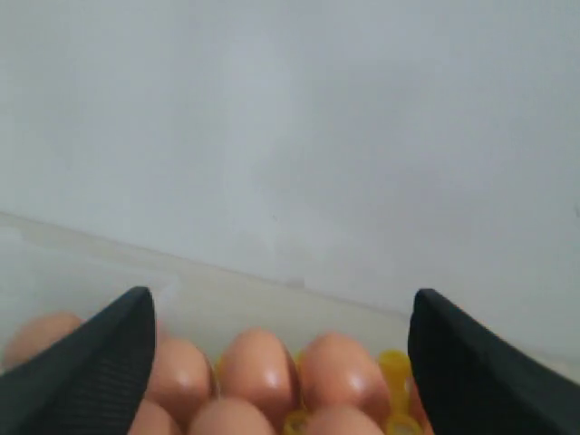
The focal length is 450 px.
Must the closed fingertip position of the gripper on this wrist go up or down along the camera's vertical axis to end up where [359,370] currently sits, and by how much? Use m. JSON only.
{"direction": "down", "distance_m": 0.052}

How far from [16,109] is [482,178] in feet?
1.862

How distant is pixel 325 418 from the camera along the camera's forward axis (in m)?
0.199

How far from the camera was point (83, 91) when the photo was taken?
489 mm

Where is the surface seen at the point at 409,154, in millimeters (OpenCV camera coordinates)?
(83, -31, 310)

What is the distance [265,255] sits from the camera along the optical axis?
16.77 inches

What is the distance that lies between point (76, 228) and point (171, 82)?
1.018 feet

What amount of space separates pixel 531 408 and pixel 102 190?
1.781 feet

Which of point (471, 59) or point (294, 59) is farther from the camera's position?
point (294, 59)

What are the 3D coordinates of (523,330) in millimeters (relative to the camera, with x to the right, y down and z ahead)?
(162, 91, 311)

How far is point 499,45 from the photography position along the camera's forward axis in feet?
0.833

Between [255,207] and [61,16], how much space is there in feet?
0.935

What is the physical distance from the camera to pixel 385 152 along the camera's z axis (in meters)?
0.319

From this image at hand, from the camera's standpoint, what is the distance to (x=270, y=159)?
37.9 cm

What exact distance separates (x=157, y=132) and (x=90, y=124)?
11.0 centimetres

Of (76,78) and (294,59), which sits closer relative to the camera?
(294,59)

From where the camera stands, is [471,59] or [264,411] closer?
[264,411]

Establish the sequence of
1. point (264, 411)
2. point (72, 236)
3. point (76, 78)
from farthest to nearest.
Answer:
point (72, 236)
point (76, 78)
point (264, 411)

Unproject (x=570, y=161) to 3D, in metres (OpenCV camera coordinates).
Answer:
(0.162, -0.021, 0.259)

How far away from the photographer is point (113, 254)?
53.6cm

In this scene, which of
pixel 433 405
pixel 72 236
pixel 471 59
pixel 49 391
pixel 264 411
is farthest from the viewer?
pixel 72 236

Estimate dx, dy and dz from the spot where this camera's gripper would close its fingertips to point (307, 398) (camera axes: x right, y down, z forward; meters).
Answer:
(0.010, 0.064, 0.097)

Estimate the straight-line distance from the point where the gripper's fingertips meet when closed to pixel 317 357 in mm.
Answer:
118

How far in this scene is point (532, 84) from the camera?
0.253m

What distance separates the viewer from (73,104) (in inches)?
20.04

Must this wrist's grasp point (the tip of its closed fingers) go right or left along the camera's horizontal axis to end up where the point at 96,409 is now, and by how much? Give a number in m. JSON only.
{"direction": "left", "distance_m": 0.035}

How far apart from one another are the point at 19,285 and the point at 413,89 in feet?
1.477
